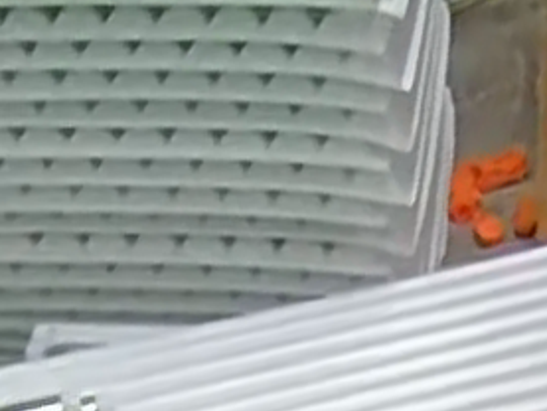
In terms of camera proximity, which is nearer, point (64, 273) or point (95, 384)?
point (95, 384)

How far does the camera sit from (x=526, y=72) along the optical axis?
4.263 feet

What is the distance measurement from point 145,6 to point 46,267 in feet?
0.585

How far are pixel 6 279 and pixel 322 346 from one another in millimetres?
232

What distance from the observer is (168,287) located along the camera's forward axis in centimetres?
78.5

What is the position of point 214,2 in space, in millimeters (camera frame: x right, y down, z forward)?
(-32, -109, 707)

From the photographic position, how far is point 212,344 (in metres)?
0.686

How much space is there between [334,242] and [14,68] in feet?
0.671

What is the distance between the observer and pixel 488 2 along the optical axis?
55.49 inches

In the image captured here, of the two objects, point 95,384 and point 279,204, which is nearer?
point 95,384

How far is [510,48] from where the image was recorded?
133.0 cm

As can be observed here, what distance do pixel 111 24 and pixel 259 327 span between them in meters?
0.181

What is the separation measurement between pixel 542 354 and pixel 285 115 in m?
0.196

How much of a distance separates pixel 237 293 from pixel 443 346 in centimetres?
17.1

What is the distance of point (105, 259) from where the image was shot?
31.00 inches

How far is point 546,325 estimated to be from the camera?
2.144ft

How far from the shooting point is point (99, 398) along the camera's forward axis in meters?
0.633

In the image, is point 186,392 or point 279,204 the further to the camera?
point 279,204

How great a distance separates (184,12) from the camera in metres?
0.712

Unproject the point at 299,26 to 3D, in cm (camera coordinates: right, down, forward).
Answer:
(1.4, -9.5, 70.2)

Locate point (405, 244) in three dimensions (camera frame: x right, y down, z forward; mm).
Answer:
(75, 22, 751)
